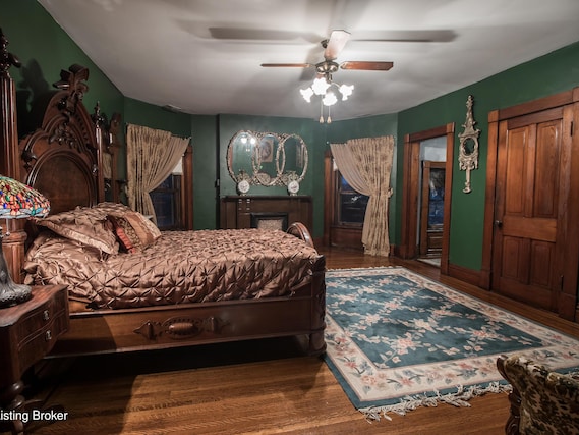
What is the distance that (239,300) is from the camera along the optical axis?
7.18 ft

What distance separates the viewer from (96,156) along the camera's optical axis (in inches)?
118

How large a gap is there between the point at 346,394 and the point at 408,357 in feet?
2.30

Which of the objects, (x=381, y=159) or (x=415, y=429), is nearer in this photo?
(x=415, y=429)

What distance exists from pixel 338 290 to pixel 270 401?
212 centimetres

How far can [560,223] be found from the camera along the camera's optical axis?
324 centimetres

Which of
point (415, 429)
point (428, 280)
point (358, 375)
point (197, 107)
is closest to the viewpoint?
point (415, 429)

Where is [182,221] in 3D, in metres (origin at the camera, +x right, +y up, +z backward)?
(-2.06, -0.08, -5.82)

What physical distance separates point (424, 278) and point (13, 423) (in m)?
4.42

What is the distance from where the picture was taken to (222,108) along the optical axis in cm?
541

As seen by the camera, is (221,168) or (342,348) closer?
(342,348)

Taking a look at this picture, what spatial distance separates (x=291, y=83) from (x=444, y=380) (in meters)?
3.65

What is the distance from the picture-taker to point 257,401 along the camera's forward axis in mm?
1845

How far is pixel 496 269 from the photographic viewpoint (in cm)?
396

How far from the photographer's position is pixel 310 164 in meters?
6.47

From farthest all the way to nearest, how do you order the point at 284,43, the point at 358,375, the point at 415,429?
the point at 284,43
the point at 358,375
the point at 415,429

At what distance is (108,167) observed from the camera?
3.71 meters

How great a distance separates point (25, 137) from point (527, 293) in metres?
4.95

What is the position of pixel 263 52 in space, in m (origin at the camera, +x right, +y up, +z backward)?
(-0.28, 1.74, -3.23)

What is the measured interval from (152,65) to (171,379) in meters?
3.31

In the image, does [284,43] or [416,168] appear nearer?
[284,43]

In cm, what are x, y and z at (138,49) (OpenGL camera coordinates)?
(-155, 173, -310)

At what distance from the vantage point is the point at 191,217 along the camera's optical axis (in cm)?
588
